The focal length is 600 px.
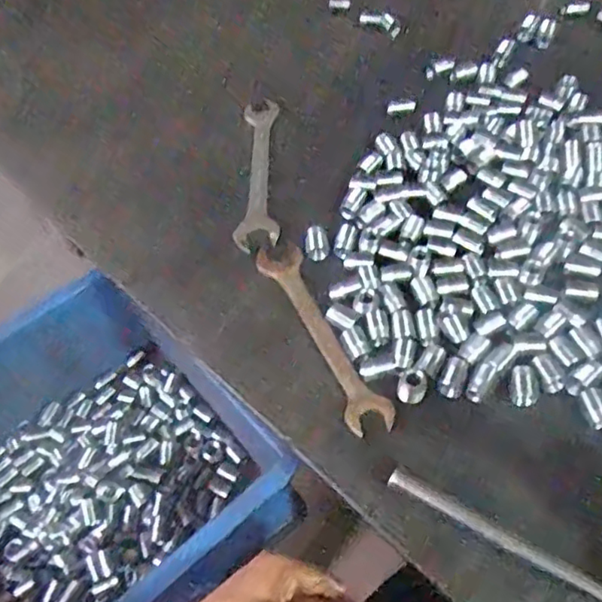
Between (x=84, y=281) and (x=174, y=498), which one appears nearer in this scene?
(x=174, y=498)

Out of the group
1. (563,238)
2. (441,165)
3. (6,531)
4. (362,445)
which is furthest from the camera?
(6,531)

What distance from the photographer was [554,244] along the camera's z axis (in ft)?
1.534

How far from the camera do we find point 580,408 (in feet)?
1.297

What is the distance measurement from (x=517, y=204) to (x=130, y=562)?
46.1cm

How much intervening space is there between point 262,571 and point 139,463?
243 millimetres

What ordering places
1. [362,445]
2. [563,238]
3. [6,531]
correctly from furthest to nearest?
[6,531]
[563,238]
[362,445]

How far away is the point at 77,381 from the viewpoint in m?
0.677

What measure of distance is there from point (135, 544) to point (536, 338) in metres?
0.393

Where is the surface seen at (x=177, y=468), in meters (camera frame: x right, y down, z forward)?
(-0.123, 0.167, 0.596)

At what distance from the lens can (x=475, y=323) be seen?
1.417ft

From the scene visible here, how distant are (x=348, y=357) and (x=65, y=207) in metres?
0.325

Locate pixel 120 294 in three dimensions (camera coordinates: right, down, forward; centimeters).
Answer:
(-20.2, -0.7, 66.8)

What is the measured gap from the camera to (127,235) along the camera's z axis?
0.633 metres

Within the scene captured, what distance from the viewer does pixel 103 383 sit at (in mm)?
692

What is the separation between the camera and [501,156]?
52.4cm

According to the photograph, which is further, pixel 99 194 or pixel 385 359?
pixel 99 194

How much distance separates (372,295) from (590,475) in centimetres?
18.7

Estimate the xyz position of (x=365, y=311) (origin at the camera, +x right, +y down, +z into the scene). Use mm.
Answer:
(48, 8, 442)

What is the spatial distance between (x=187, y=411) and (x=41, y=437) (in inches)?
6.39

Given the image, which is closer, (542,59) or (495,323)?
(495,323)

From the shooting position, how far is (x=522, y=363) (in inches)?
16.27

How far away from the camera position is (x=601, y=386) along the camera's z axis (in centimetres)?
40.1
